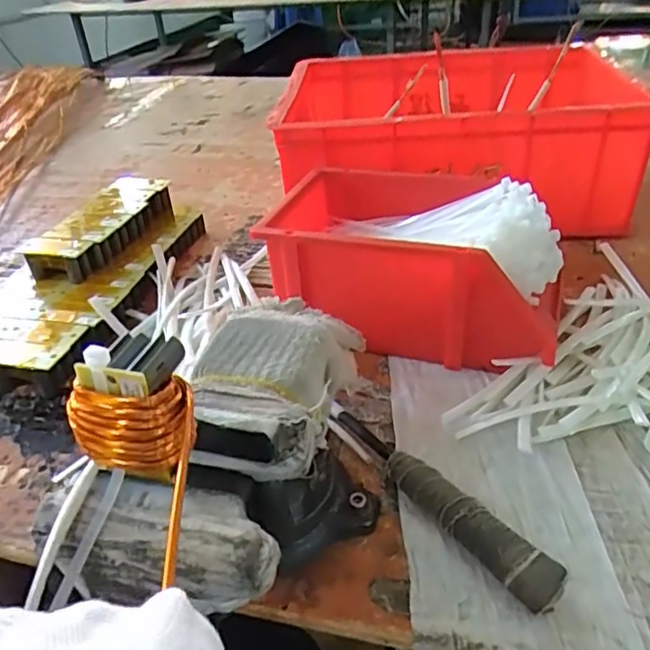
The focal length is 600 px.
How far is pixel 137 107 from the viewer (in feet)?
4.160

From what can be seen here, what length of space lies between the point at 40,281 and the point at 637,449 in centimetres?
56.4

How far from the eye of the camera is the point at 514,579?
0.330 metres

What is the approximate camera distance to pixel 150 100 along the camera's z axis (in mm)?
1310

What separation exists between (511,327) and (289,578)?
25.8 cm

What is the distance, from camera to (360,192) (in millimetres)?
602

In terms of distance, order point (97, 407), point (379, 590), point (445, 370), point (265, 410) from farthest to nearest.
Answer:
point (445, 370), point (379, 590), point (265, 410), point (97, 407)

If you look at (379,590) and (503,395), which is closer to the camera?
(379,590)

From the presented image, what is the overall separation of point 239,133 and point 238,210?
329 millimetres

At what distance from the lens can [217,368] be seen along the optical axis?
1.168 feet

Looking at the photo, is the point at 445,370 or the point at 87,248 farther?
the point at 87,248

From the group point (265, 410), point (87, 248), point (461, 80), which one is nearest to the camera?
point (265, 410)

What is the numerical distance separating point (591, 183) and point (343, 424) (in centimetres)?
40.7

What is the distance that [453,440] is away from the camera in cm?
44.1

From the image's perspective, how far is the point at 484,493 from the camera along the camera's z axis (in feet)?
1.314

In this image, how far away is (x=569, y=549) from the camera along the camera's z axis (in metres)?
0.364

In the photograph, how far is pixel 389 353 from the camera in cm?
52.8

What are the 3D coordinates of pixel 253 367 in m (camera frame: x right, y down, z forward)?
(-0.042, 0.025, 0.353)

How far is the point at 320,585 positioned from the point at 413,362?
0.217 meters

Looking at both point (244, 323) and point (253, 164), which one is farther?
point (253, 164)

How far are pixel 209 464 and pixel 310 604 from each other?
111mm

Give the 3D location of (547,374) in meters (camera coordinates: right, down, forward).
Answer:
(0.175, 0.039, 0.470)

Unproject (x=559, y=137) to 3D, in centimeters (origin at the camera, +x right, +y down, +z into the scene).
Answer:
(24.4, -19.5, 62.5)
